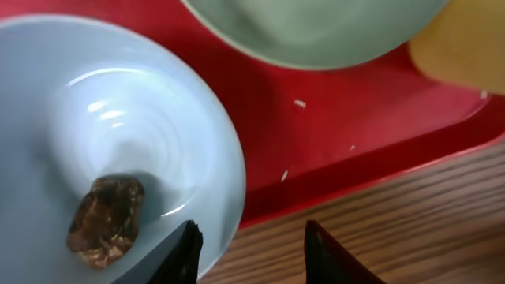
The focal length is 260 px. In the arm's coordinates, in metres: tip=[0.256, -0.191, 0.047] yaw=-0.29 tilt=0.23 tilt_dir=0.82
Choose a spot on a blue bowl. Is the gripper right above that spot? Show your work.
Blue bowl: at (158, 102)
Going straight down, the gripper lands at: (248, 222)
Error right in the picture ≈ -0.042 m
Error up in the picture ≈ 0.044 m
Picture right, in the arm's axes = (cos(yaw), sin(yaw)) = (cos(-0.29), sin(-0.29)) = (0.958, -0.286)
Picture up, in the arm's axes = (-sin(yaw), cos(yaw)) = (0.286, 0.958)
Move = error right × picture right + error up × picture up = -0.042 × (0.958, -0.286) + 0.044 × (0.286, 0.958) = (-0.028, 0.054) m
New position = tip + move = (0.256, -0.191) + (-0.028, 0.054) = (0.228, -0.137) m
Length of the move = √((-0.028)² + 0.054²) = 0.061 m
Lined up (within 0.02 m)? 0.061 ≥ 0.02, so no
